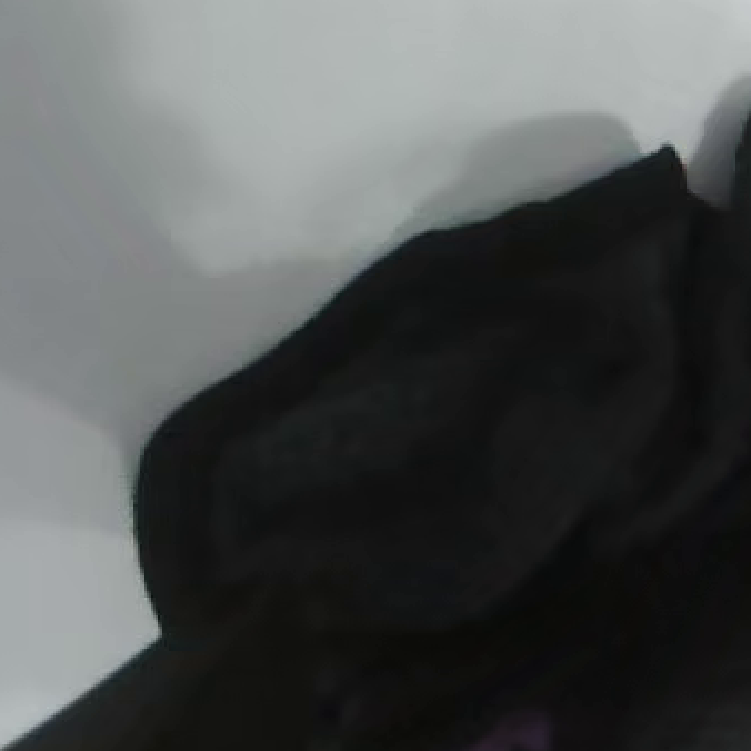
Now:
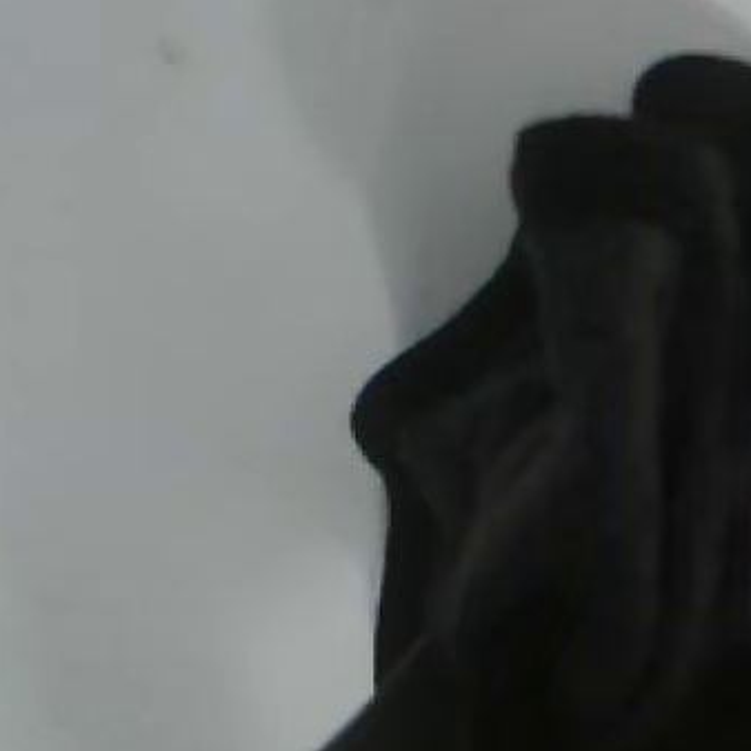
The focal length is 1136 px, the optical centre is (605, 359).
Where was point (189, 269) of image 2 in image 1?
out of view
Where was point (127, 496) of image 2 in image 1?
out of view
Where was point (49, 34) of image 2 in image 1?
out of view
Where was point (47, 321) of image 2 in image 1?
out of view
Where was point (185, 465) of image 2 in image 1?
out of view
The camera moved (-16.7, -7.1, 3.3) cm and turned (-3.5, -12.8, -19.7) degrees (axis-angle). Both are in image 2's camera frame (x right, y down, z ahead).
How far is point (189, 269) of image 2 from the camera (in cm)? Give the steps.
In image 1: out of view, so can't triangulate
Depth ≈ 15.2 cm
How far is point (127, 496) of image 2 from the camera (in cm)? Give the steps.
In image 1: out of view, so can't triangulate
Depth ≈ 16.2 cm
